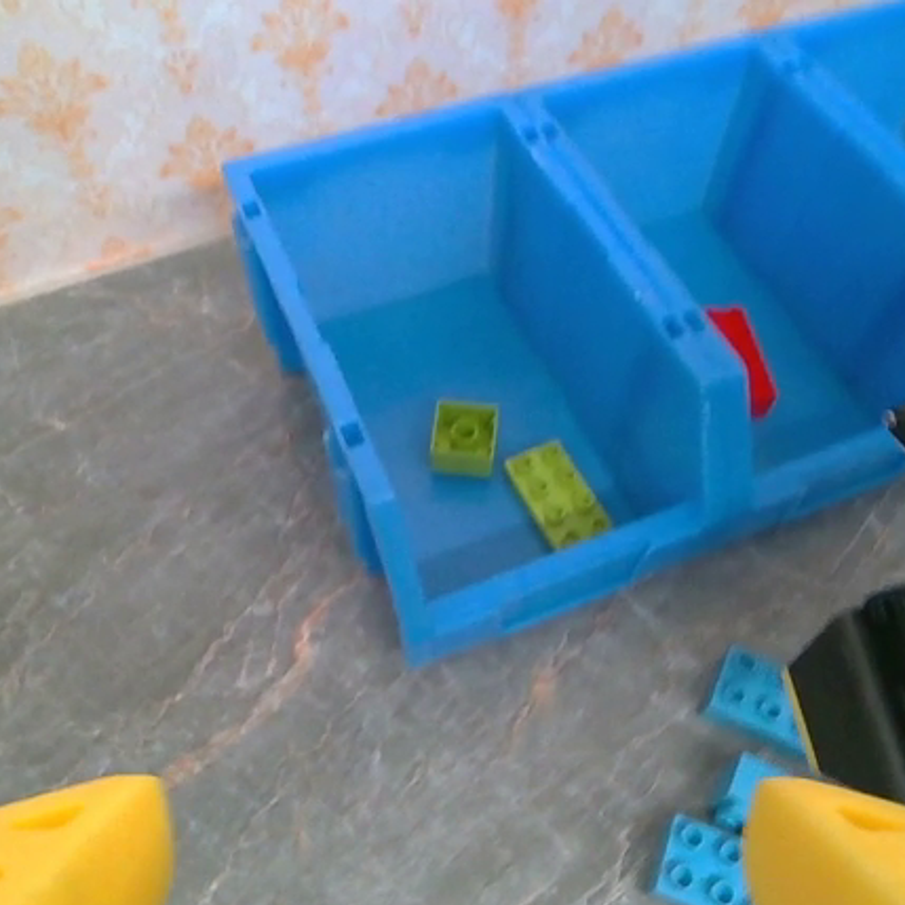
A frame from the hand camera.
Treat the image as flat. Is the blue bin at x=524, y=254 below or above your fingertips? Above.
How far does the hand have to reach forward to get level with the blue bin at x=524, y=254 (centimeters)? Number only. 39
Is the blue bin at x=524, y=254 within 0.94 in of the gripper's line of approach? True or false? False.
